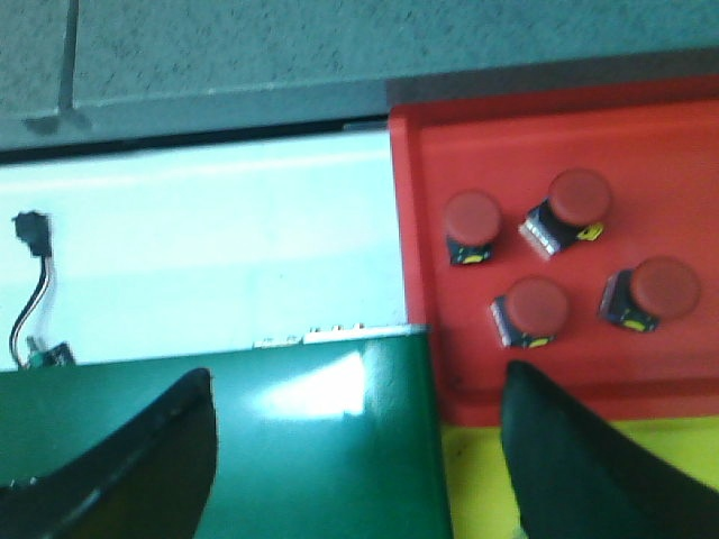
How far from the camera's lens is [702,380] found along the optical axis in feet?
1.232

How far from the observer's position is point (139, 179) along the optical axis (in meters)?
0.457

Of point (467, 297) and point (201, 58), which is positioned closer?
point (201, 58)

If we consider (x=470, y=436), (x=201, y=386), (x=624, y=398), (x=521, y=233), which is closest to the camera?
(x=201, y=386)

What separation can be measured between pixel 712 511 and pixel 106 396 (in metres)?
0.349

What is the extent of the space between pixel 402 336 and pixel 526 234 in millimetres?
139

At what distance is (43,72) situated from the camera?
0.376 metres

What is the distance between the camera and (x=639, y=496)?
0.068 meters

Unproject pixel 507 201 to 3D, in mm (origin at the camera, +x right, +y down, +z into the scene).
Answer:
(115, -42, 421)

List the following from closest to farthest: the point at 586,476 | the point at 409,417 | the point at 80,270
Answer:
the point at 586,476, the point at 409,417, the point at 80,270

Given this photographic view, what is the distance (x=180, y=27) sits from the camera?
375 millimetres

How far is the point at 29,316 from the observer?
43.6cm

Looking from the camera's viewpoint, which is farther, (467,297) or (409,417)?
(467,297)

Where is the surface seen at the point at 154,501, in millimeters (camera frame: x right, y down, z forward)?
(-30, 36, 82)

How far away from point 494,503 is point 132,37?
1.301 feet

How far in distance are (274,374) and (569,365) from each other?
0.204 metres

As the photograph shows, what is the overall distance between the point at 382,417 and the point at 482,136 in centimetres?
23.2

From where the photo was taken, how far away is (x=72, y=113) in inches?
14.67

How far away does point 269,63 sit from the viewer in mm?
362

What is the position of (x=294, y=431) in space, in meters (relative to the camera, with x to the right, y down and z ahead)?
(-0.037, 0.105, 0.334)

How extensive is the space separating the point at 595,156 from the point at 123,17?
354mm

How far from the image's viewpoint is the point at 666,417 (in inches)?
13.59

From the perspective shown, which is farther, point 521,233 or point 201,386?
point 521,233
